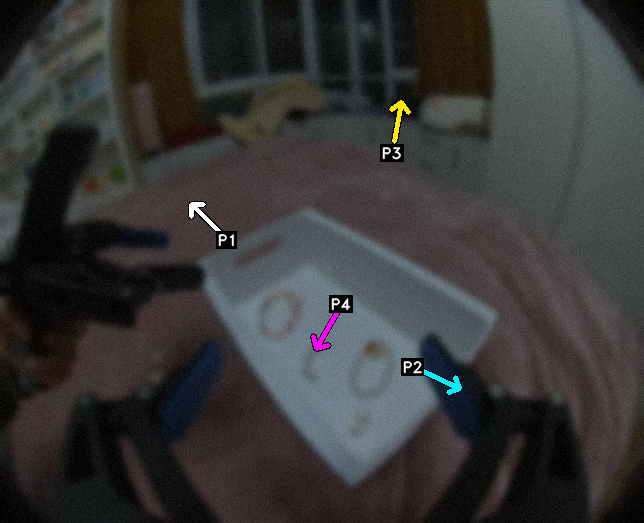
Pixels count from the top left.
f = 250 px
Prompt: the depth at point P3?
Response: about 152.2 cm

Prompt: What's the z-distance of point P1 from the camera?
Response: about 56.6 cm

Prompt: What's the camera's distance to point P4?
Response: about 29.2 cm

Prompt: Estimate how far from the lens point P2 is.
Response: about 7.2 cm

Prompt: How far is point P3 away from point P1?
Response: about 174.2 cm

